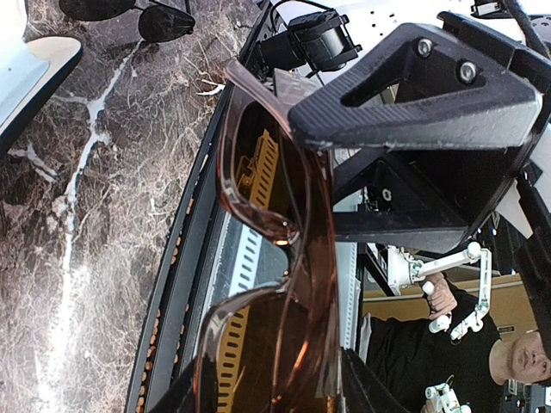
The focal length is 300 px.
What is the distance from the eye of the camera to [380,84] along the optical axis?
0.308 ft

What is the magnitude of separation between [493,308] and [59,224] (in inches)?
99.19

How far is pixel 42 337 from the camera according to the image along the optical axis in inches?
5.43

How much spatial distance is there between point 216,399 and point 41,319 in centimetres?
15.4

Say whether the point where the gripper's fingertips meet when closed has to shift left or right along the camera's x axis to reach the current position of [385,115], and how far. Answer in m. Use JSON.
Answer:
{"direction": "right", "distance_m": 0.029}

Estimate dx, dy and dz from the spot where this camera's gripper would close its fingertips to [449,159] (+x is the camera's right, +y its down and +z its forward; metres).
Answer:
(0.080, -0.076, 0.023)

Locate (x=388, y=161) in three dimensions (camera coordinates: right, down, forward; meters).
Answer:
(0.060, -0.023, 0.138)

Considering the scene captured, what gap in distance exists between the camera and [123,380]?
0.179 metres

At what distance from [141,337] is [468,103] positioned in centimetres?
24.6

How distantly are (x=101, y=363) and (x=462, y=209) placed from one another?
242 millimetres

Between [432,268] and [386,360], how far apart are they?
1.063 feet

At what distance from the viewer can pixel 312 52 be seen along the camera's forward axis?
36.4 cm

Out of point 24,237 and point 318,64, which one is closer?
point 24,237

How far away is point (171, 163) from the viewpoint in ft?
0.856

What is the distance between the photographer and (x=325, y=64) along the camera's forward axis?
373 millimetres

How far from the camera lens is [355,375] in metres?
0.070

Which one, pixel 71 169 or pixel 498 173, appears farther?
pixel 71 169

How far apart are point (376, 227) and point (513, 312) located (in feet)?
8.076

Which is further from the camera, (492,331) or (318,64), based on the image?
(492,331)

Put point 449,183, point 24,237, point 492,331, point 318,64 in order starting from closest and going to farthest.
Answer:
1. point 449,183
2. point 24,237
3. point 318,64
4. point 492,331

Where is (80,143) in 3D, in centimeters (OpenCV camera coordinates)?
(-13.9, -4.8, 18.5)

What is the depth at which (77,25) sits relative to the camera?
0.181 meters

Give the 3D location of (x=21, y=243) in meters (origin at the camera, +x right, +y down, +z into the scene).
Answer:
(-0.155, 0.023, 0.139)

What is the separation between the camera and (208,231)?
0.961 feet

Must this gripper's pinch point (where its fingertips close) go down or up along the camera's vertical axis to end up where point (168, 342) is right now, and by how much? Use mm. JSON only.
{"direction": "down", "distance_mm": 59}

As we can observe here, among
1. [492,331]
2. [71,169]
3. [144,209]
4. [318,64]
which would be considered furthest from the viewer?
[492,331]

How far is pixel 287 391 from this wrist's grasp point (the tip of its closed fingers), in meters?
0.031
